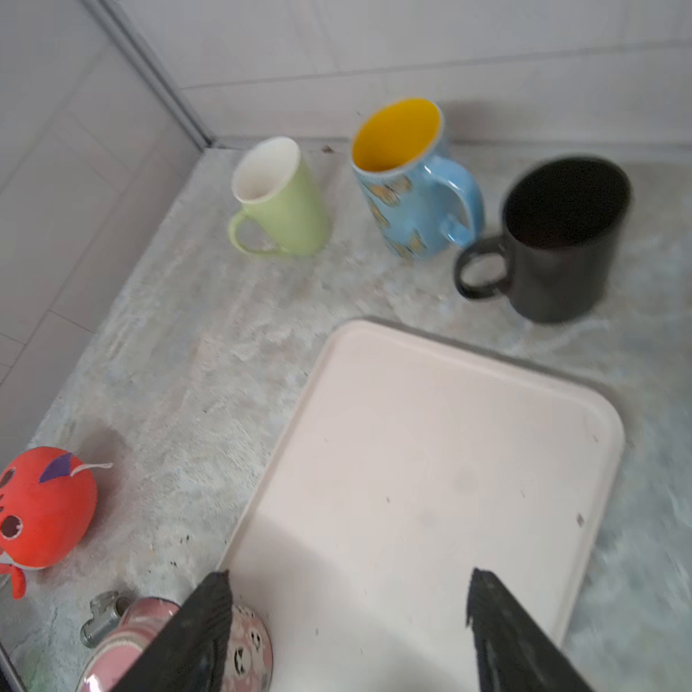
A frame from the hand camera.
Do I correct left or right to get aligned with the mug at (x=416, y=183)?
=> right
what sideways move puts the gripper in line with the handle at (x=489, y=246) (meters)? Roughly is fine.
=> 0.11 meters right
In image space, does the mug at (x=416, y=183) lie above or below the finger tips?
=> above
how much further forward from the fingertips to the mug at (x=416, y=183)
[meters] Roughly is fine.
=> 0.30 meters
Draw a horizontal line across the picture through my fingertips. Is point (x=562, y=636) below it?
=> yes
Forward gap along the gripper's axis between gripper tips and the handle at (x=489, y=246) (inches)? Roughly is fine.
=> 10 inches
